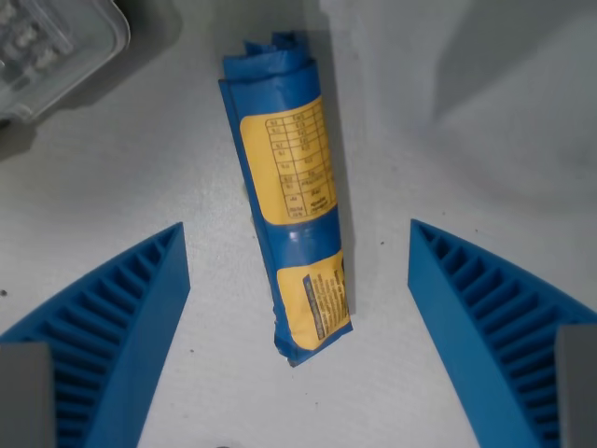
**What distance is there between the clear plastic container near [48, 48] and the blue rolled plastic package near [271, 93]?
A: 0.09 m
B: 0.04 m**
A: 0.09 m

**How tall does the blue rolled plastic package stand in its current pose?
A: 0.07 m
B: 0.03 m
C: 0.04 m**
B: 0.03 m

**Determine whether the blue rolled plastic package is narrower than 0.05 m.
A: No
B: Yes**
B: Yes

